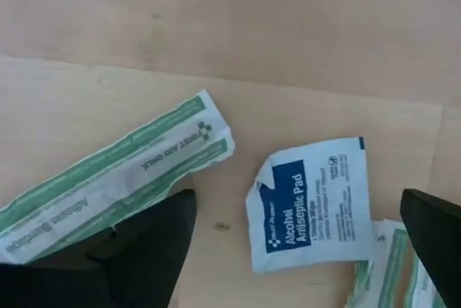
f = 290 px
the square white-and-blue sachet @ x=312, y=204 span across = 0.048m.
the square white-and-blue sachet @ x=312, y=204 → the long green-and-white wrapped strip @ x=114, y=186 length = 0.072m.
